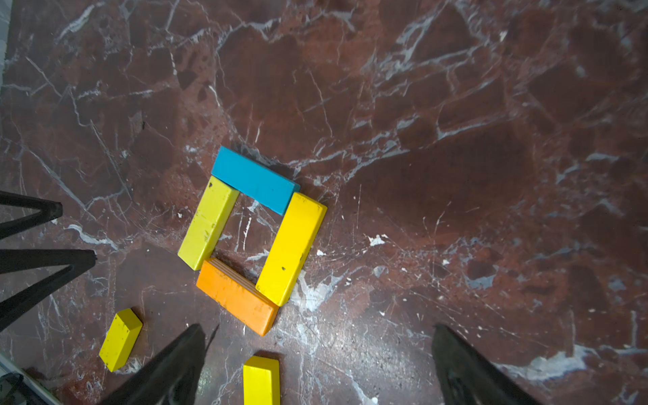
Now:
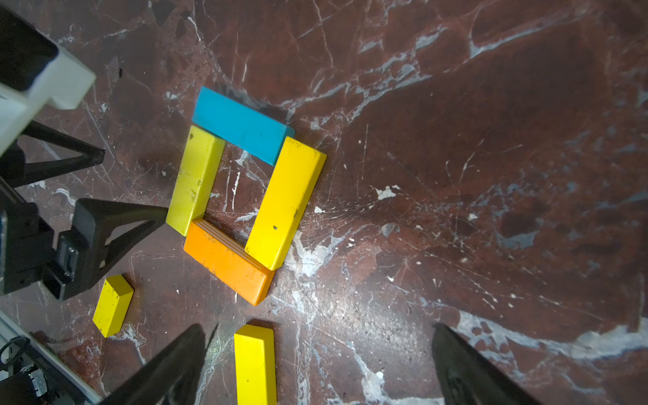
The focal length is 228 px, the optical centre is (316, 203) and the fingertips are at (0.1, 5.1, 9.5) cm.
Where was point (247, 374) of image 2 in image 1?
[255, 404]
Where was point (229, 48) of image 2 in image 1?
[244, 114]
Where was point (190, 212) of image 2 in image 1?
[202, 250]
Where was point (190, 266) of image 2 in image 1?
[201, 301]
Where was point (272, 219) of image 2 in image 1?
[281, 261]
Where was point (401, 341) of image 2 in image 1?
[392, 369]
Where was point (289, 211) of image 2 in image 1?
[296, 254]
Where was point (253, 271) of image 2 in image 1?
[262, 304]
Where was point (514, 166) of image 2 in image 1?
[474, 224]
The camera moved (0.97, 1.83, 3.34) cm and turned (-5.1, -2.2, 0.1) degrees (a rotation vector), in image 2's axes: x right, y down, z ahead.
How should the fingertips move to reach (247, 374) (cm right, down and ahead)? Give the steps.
Same point in image 1: (255, 404)
Lens distortion: small
Without the rotation = (255, 404) rotated by (5.1, 2.2, -0.1) degrees = (268, 369)
Shift in x = 268 − 247 = 21 px
Pixels from centre = 268 − 316 = -48 px
Depth = (focal length × move right − pixels from centre × move ahead) / shift = (228 × 0.97 − (-48) × 3.34) / 21 = (221.16 − (-160.32)) / 21 = 381.48 / 21 = 18.2 cm
Right of the camera ≈ -5.4 cm
Down from the camera ≈ 12.8 cm
From the fingertips = (right, down, depth) − fingertips = (-5.4, 12.8, 18.2) − (0.1, 5.1, 9.5) = (-5.5, 7.7, 8.7) cm
If I closed now, would that point be between the fingertips? no
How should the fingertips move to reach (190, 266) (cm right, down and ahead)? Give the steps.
Same point in image 1: (201, 301)
Lens distortion: small
Without the rotation = (201, 301) rotated by (5.1, 2.2, -0.1) degrees = (215, 276)
Shift in x = 215 − 190 = 25 px
Pixels from centre = 215 − 316 = -101 px
Depth = (focal length × move right − pixels from centre × move ahead) / shift = (228 × 0.97 − (-101) × 3.34) / 25 = (221.16 − (-337.34)) / 25 = 558.5 / 25 = 22.3 cm
Right of the camera ≈ -12.3 cm
Down from the camera ≈ 5.7 cm
From the fingertips = (right, down, depth) − fingertips = (-12.3, 5.7, 22.3) − (0.1, 5.1, 9.5) = (-12.4, 0.6, 12.8) cm
If I closed now, would that point be between the fingertips? no
